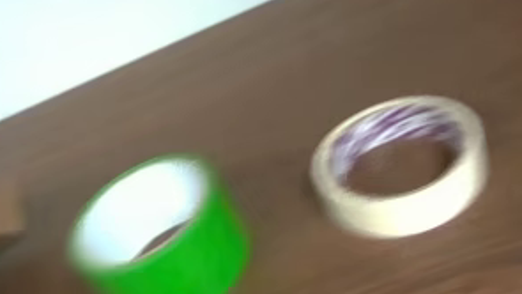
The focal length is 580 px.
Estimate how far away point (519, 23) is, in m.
0.41
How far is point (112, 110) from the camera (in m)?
0.54
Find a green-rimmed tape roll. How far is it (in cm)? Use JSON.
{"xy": [165, 282], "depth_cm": 29.7}
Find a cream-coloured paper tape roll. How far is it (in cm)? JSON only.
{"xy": [416, 117], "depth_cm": 34.9}
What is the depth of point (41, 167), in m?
0.51
